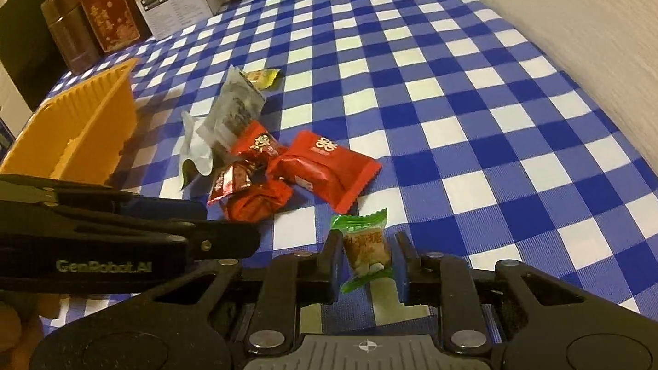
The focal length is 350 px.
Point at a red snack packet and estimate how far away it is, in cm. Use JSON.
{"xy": [315, 164], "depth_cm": 21.1}
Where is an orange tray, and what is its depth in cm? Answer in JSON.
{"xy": [77, 116], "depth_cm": 33.8}
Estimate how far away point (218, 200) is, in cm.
20.6
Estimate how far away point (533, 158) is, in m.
0.213
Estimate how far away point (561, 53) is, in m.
0.273
